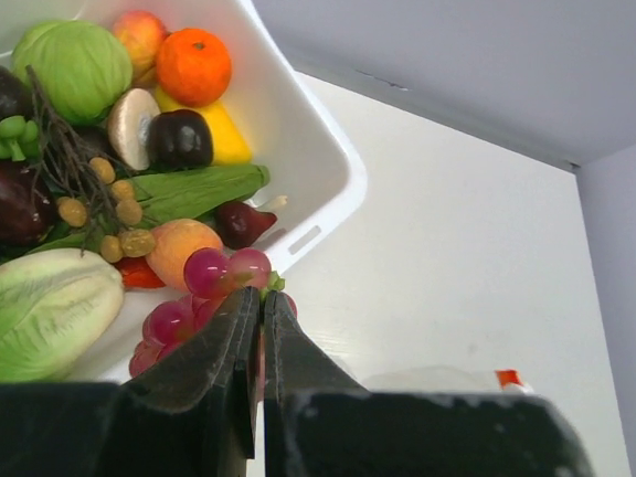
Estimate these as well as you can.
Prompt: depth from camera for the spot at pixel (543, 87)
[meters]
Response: 0.779 meters.

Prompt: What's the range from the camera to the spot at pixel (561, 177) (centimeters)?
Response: 93.2 centimeters.

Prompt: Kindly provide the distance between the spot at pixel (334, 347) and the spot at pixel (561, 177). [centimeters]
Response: 62.2 centimeters.

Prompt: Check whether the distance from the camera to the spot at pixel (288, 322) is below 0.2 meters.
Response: Yes.

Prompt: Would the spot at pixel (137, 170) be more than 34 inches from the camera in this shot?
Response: No.

